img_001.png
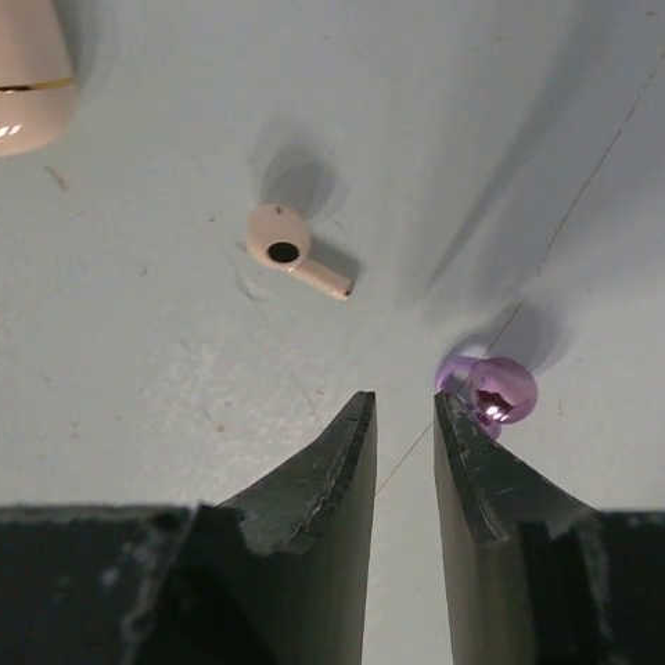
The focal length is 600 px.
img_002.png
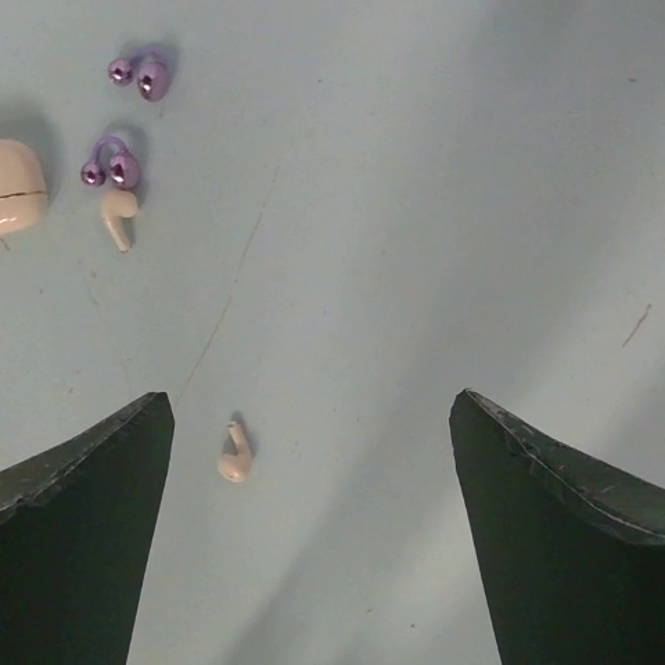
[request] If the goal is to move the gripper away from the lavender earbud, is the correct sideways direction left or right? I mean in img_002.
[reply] Right.
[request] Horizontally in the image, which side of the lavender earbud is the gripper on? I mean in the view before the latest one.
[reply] Left.
